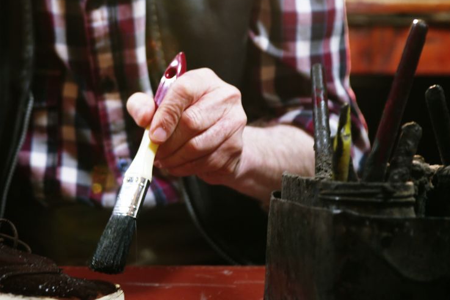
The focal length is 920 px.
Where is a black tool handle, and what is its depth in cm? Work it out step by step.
Pixel: (395, 104)
Opposite edges: (370, 181), (422, 21)
Size in pixels = sqrt((422 - 370)^2 + (181 - 21)^2) = 168 px
Real size ≈ 12.4 cm
Depth = focal length * real size / size in pixels = 920 * 12.4 / 168 = 67.9 cm
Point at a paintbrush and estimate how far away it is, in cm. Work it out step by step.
Pixel: (132, 190)
Opposite edges: (104, 272), (181, 52)
Size in pixels = sqrt((181 - 104)^2 + (272 - 52)^2) = 233 px
Real size ≈ 21.6 cm
Depth = focal length * real size / size in pixels = 920 * 21.6 / 233 = 85.3 cm
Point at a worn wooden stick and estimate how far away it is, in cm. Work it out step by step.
Pixel: (321, 126)
Opposite edges: (317, 63), (325, 178)
Size in pixels = sqrt((325 - 317)^2 + (178 - 63)^2) = 115 px
Real size ≈ 9.7 cm
Depth = focal length * real size / size in pixels = 920 * 9.7 / 115 = 77.6 cm
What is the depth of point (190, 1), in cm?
124.5
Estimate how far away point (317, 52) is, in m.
1.290
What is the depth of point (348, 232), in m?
0.691
